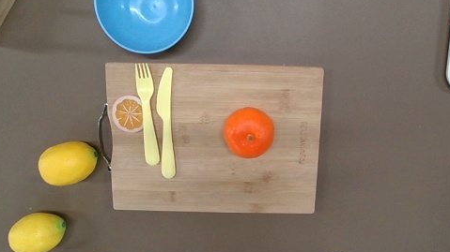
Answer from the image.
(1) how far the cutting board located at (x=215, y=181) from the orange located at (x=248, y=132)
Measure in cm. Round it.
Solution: 12 cm
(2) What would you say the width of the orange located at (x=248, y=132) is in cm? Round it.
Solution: 7 cm
